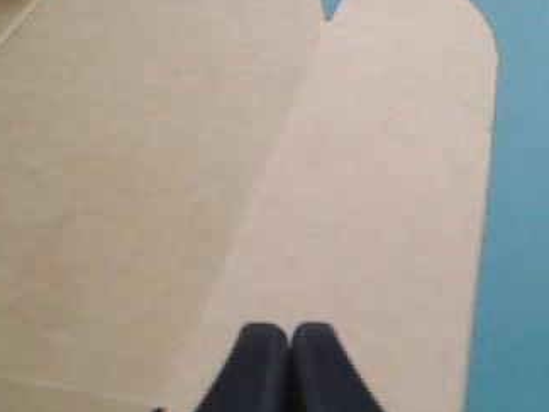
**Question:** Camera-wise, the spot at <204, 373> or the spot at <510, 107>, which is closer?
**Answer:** The spot at <204, 373>.

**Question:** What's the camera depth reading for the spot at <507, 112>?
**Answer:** About 44.6 centimeters.

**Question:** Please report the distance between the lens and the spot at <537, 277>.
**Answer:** About 35.7 centimeters.

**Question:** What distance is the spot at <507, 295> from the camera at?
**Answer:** About 34.9 centimeters.

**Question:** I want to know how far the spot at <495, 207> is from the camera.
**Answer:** About 38.9 centimeters.

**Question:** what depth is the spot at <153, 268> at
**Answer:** About 31.7 centimeters.

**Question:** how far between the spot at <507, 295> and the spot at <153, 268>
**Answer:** About 14.6 centimeters.

